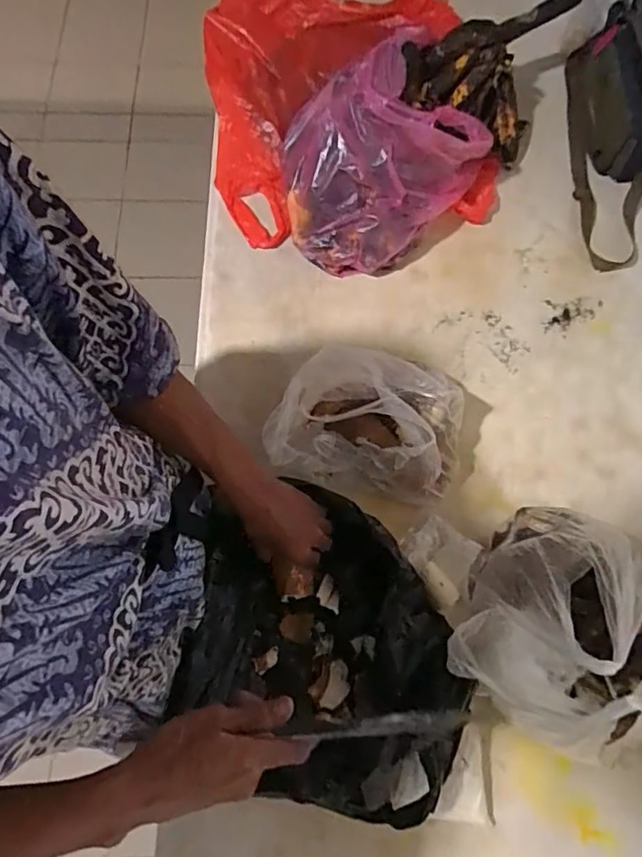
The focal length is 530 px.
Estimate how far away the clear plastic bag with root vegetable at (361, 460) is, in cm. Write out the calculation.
Edges: (267, 418), (455, 459)
Physical span ≈ 25.0 cm
Span in the image = √((455 − 267)² + (459 − 418)²) = 192 px
Depth = focal length × physical span / span in the image = 530 × 25.0 / 192 = 69.0 cm
